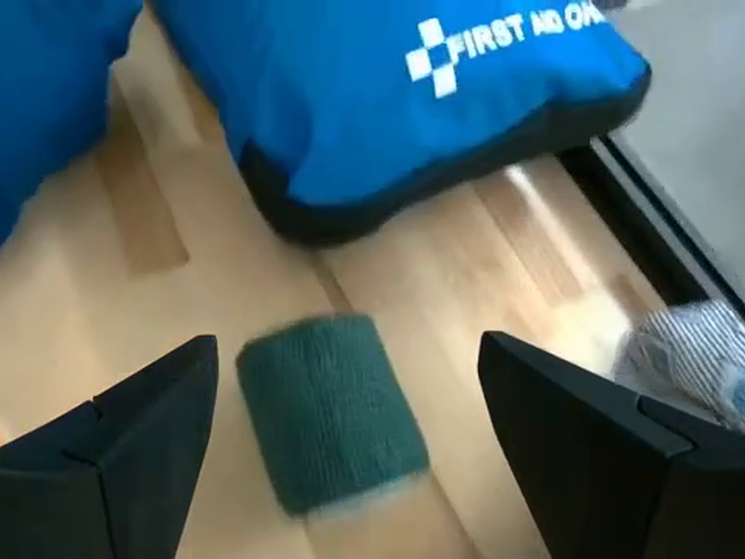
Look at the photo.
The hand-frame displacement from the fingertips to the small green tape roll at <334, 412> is 0.5 centimeters to the left, 2.8 centimeters down and 2.3 centimeters forward.
